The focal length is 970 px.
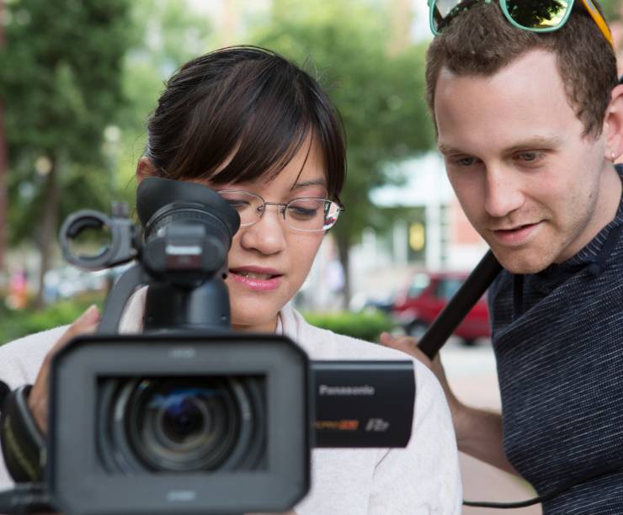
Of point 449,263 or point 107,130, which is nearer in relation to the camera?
point 107,130

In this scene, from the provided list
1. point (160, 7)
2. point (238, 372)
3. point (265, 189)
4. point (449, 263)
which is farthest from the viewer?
point (449, 263)

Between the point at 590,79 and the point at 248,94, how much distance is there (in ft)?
2.69

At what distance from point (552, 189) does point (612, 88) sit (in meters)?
0.38

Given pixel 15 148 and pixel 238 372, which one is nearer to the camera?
pixel 238 372

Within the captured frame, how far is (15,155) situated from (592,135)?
54.2 feet

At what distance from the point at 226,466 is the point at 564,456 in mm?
1269

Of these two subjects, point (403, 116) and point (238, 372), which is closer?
point (238, 372)

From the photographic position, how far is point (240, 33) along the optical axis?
22219 mm

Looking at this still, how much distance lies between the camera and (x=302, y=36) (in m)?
17.0

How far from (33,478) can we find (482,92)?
133 centimetres

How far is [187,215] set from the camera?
1.64 m

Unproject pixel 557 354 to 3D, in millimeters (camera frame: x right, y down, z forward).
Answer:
(642, 254, 2523)

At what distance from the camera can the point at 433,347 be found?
116 inches

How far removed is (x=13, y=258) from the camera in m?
49.1

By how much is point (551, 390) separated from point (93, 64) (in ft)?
49.2

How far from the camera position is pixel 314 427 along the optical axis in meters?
1.60

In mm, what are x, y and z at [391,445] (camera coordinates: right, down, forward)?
(137, 320, 1645)

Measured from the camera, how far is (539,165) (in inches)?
89.0

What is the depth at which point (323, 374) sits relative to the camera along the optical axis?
1579 mm

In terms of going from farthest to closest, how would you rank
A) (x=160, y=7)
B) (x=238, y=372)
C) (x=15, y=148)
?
(x=160, y=7)
(x=15, y=148)
(x=238, y=372)

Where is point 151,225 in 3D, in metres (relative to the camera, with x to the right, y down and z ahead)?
(-0.28, -0.06, 1.69)

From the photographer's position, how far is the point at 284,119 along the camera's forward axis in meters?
2.28
